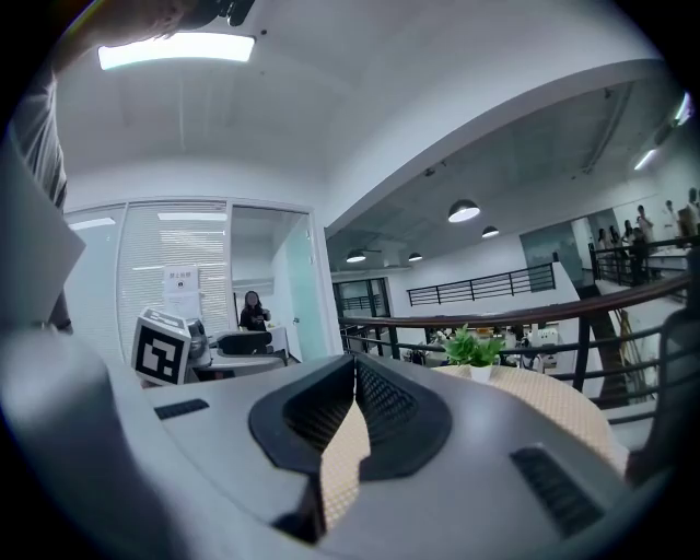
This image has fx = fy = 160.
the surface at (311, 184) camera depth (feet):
6.7
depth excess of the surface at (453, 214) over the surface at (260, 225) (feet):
1.1
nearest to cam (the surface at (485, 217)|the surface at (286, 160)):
surface at (286, 160)
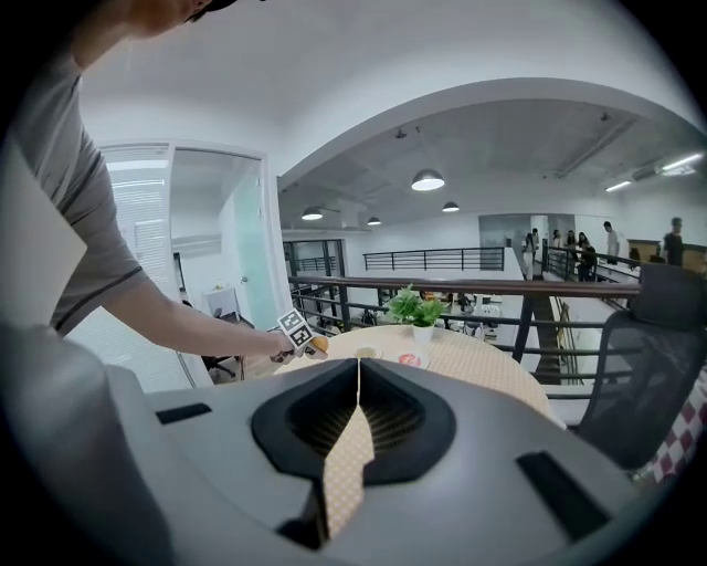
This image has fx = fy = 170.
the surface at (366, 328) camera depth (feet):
3.2
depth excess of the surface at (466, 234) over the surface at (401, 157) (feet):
6.4
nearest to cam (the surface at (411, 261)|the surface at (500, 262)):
surface at (500, 262)
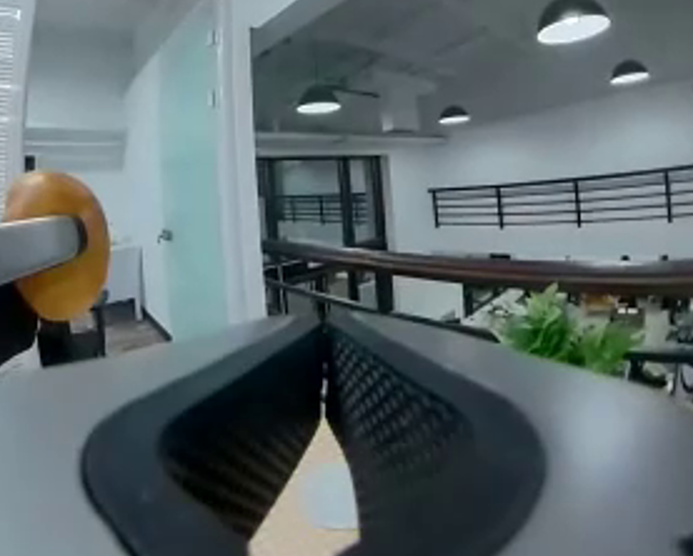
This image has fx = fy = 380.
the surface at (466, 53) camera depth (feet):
17.3
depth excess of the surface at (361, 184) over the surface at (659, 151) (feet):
8.3
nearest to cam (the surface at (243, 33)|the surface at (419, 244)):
surface at (243, 33)
